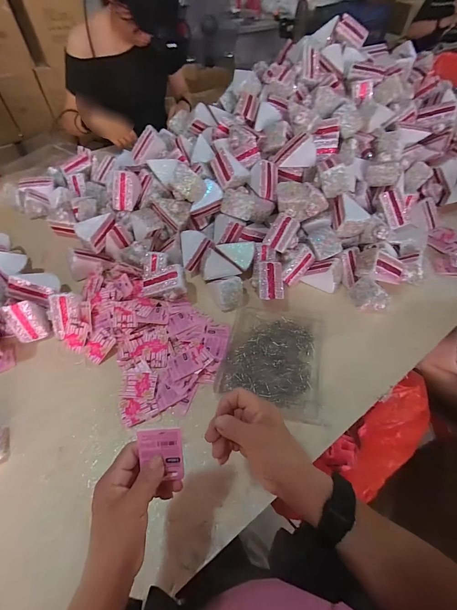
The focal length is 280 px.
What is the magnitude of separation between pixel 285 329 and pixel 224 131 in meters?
0.552

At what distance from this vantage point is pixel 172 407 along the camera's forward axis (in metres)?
0.491

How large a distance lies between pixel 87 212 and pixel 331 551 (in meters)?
0.827

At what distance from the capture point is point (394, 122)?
83.6 centimetres

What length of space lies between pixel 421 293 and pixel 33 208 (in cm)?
106.5

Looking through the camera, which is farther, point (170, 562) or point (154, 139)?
point (154, 139)

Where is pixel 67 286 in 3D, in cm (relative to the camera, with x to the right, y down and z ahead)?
(-37.9, -4.5, 66.4)

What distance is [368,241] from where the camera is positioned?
26.69 inches

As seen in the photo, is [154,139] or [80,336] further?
[154,139]

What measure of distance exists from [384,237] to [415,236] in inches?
3.86

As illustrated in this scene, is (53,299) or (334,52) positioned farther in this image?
(334,52)

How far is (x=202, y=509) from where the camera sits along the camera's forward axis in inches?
16.13

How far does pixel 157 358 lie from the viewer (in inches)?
21.18

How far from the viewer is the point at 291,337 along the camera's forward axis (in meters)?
0.574

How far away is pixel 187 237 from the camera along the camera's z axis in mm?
650

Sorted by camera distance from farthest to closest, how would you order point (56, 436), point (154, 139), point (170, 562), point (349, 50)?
point (349, 50)
point (154, 139)
point (56, 436)
point (170, 562)

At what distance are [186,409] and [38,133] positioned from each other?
2500mm

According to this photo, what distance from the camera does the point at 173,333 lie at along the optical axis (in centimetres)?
55.6

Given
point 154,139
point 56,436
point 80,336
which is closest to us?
point 56,436

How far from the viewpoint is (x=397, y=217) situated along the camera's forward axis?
2.273ft

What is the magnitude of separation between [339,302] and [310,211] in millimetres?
219

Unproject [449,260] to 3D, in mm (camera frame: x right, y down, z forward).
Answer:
(585, -119, 747)

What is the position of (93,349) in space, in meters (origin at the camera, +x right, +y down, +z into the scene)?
(-0.262, 0.087, 0.546)
